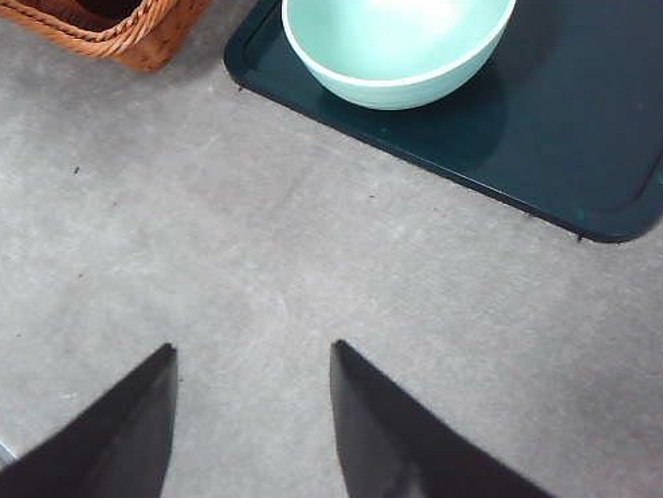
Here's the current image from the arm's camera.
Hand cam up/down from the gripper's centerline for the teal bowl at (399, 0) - Up.
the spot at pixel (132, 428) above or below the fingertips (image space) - Below.
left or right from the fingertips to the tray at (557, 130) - Right.
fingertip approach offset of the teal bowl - 11 inches.
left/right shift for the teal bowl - Right by 4 inches.
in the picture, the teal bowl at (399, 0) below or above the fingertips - Above.
